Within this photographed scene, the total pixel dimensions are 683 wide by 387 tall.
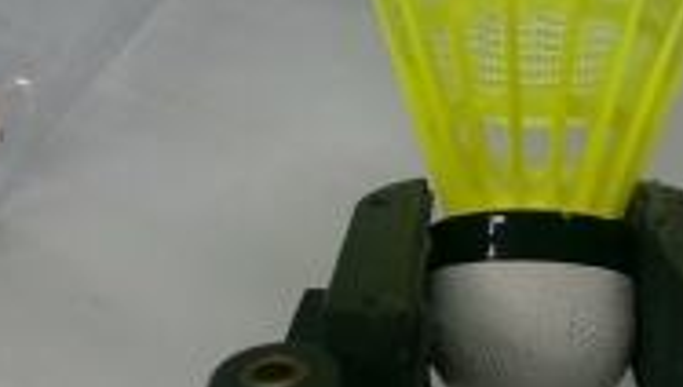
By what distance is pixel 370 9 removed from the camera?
0.206 meters

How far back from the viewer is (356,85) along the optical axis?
0.194 metres

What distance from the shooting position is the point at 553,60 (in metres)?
0.078

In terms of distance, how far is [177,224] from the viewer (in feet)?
0.600

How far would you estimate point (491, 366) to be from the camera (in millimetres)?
80

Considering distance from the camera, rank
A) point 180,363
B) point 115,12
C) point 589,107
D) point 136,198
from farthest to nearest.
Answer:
point 115,12, point 136,198, point 180,363, point 589,107

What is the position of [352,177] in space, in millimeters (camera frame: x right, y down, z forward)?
(3, -4, 179)

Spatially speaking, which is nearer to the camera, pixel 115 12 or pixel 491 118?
pixel 491 118

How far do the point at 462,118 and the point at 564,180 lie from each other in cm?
1.3

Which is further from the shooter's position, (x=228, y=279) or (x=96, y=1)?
(x=96, y=1)

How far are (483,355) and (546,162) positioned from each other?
2.2 cm

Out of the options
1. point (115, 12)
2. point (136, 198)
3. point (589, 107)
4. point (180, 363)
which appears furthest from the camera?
point (115, 12)

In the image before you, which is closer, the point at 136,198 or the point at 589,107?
the point at 589,107

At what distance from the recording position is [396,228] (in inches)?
3.36

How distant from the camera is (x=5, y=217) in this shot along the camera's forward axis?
0.640 feet

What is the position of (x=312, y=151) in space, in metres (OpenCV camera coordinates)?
(-0.006, -0.010, 0.186)

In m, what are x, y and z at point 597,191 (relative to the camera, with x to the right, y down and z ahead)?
(0.028, 0.000, 0.085)

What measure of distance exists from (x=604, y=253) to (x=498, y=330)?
0.047ft

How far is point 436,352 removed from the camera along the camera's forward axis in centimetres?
8.5

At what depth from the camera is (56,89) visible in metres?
0.216

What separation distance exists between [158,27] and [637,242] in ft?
0.546
